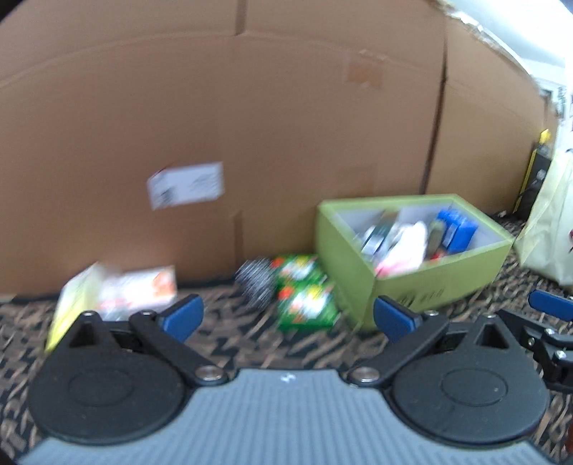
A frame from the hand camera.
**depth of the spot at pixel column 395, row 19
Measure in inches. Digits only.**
10.2

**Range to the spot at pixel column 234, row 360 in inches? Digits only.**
9.3

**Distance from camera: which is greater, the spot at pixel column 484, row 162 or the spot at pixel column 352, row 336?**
spot at pixel column 484, row 162

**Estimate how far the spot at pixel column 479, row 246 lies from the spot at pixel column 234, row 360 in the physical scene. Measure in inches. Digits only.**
16.2

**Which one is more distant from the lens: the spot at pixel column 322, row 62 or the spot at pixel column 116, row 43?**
spot at pixel column 322, row 62

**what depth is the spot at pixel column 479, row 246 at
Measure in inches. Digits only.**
14.4

